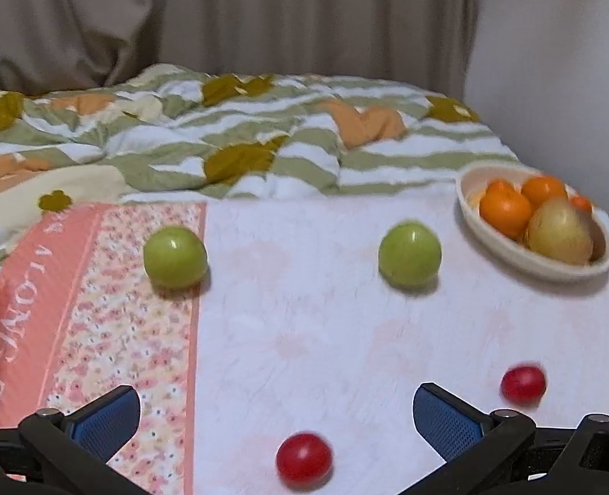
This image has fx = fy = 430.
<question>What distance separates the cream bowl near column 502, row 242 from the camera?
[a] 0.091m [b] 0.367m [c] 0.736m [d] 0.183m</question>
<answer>[b]</answer>
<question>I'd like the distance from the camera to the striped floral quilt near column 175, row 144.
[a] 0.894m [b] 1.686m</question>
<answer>[a]</answer>
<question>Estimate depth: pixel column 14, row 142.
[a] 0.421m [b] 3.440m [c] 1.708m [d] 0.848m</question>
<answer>[d]</answer>
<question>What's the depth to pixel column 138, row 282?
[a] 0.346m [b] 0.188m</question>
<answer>[a]</answer>
